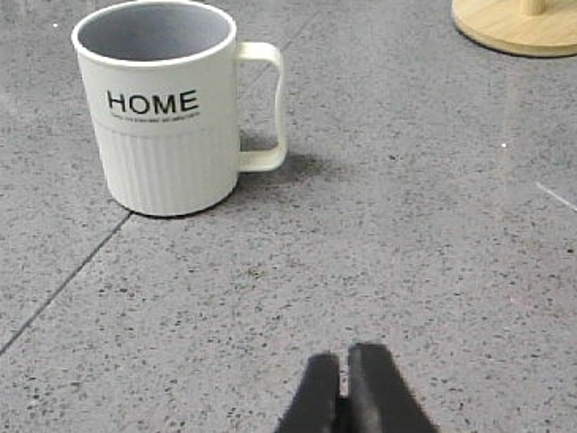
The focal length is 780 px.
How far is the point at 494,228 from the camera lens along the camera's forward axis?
0.424 metres

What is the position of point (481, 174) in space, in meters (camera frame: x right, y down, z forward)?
(0.117, -0.025, 0.465)

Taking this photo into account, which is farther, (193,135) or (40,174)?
(40,174)

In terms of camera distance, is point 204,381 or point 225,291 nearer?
point 204,381

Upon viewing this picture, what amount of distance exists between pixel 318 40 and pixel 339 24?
0.116 ft

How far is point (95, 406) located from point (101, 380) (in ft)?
0.047

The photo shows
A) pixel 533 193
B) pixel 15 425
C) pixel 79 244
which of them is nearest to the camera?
pixel 15 425

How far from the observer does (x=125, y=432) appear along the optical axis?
0.326 metres

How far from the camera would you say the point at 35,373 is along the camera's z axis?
1.152 ft

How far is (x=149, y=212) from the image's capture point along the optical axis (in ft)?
1.426

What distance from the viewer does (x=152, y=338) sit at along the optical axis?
365 millimetres

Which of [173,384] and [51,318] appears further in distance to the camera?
[51,318]

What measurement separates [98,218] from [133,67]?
0.100 meters

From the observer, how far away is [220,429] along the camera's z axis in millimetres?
325

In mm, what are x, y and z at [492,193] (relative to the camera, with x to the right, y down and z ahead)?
(119, -13, 449)

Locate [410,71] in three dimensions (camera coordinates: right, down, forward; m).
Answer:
(0.090, -0.108, 0.572)

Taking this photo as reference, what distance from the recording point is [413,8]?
2.179 feet

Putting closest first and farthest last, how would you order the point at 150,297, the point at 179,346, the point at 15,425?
the point at 15,425 < the point at 179,346 < the point at 150,297

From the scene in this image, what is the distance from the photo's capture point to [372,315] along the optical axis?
374 mm

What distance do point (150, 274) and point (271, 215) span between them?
0.248 ft

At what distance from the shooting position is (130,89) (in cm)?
38.4

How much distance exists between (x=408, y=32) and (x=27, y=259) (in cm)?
36.0

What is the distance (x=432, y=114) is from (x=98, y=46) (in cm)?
22.3
